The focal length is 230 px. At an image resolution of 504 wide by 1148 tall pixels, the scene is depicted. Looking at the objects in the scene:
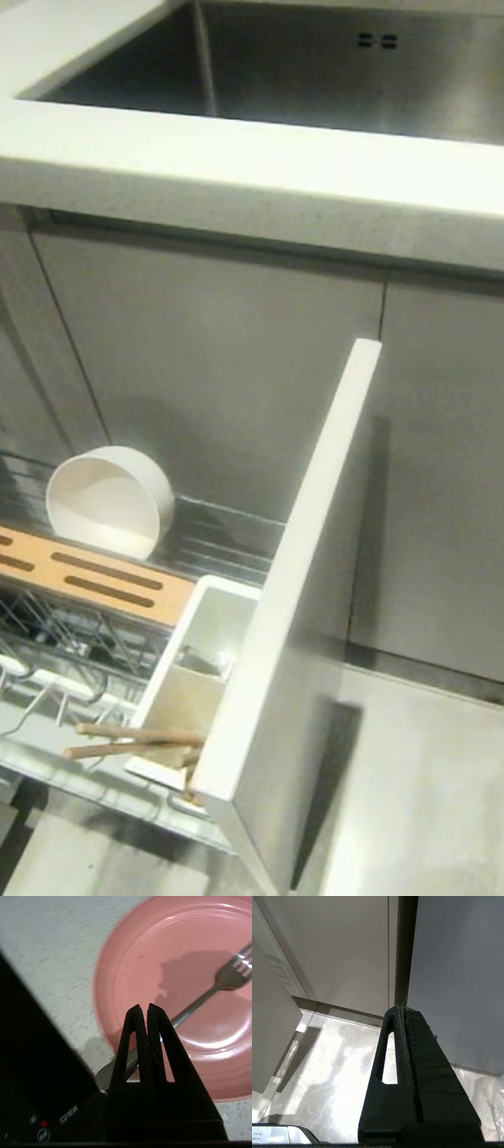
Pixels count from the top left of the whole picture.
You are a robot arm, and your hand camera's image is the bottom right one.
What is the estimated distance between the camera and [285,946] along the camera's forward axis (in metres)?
0.66

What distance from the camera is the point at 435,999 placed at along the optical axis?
542 mm

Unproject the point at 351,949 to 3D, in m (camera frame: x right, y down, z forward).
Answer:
(-0.068, -0.189, 0.588)

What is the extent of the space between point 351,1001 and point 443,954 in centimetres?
48.6

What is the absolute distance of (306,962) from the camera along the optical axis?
70.8cm

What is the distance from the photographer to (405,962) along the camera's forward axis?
0.58 metres

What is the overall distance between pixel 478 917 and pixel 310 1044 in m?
0.78

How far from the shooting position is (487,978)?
16.63 inches

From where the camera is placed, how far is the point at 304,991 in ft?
2.91

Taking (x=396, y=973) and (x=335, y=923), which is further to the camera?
(x=396, y=973)

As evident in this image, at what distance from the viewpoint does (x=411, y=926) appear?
47.0cm

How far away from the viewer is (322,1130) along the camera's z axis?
0.80 m

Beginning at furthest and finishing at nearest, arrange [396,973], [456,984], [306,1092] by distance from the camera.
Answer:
[306,1092] > [396,973] > [456,984]

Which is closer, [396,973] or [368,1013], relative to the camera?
[396,973]

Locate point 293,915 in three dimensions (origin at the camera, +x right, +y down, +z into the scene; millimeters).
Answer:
(-203, -257, 547)

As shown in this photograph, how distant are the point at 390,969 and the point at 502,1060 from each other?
43.7 centimetres

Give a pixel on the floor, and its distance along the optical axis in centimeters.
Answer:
[327,1070], 88.6 centimeters

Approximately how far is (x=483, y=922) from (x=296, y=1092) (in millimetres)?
822
